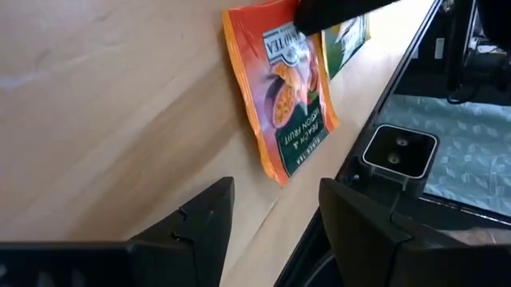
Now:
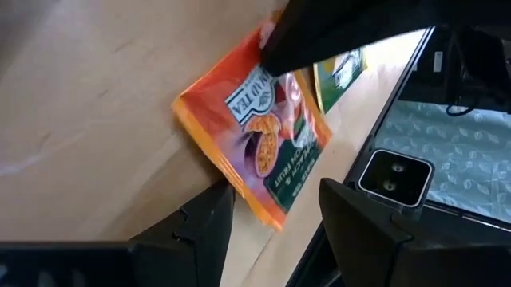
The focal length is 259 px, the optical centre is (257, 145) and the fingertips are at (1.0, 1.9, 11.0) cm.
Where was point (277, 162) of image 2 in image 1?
[290, 120]
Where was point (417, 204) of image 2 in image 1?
[422, 176]
